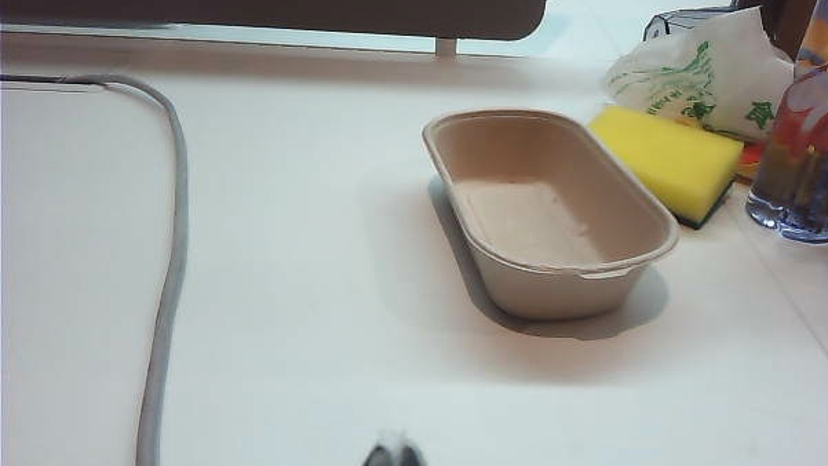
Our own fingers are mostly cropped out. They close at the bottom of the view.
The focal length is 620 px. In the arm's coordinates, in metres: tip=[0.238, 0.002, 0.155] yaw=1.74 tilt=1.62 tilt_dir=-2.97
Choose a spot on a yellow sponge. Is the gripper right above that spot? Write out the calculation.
Yellow sponge: at (668, 161)
Spot straight below the gripper: below the image
Gap right in the image ≈ 0.144 m
Gap up in the image ≈ 0.312 m
Image right, in the arm's axes = (cos(yaw), sin(yaw)) = (cos(1.74), sin(1.74)) = (-0.168, 0.986)
Image up, in the arm's axes = (-sin(yaw), cos(yaw)) = (-0.986, -0.168)
Move = gap right × image right + gap up × image up = 0.144 × (-0.168, 0.986) + 0.312 × (-0.986, -0.168) = (-0.332, 0.090) m
New position = tip + move = (0.238, 0.002) + (-0.332, 0.090) = (-0.094, 0.092) m
Distance to move = √((-0.332)² + 0.090²) = 0.344 m
Lined up (within 0.02 m)? 0.344 ≥ 0.02, so no
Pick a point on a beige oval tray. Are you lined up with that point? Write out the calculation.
Beige oval tray: at (551, 210)
Spot straight below the gripper: below the image
Gap right in the image ≈ 0.068 m
Gap up in the image ≈ 0.299 m
Image right, in the arm's axes = (cos(yaw), sin(yaw)) = (cos(1.74), sin(1.74)) = (-0.168, 0.986)
Image up, in the arm's axes = (-sin(yaw), cos(yaw)) = (-0.986, -0.168)
Move = gap right × image right + gap up × image up = 0.068 × (-0.168, 0.986) + 0.299 × (-0.986, -0.168) = (-0.306, 0.017) m
New position = tip + move = (0.238, 0.002) + (-0.306, 0.017) = (-0.068, 0.019) m
Distance to move = √((-0.306)² + 0.017²) = 0.306 m
Lined up (within 0.02 m)? 0.306 ≥ 0.02, so no
